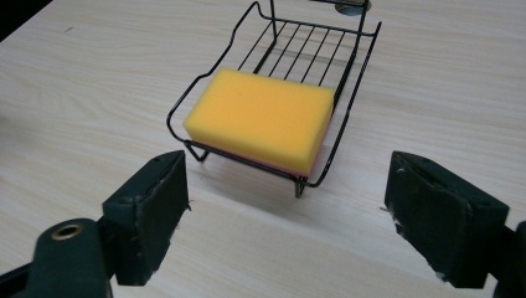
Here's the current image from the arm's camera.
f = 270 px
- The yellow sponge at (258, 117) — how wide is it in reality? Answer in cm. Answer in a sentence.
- The estimated width of the yellow sponge at (258, 117) is 7.2 centimetres.
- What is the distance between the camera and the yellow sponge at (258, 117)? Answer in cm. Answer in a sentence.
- From the viewpoint of this photo, the yellow sponge at (258, 117) is 21.5 centimetres away.
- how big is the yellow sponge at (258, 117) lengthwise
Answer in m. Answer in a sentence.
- Measured end to end, the yellow sponge at (258, 117) is approximately 0.107 metres.
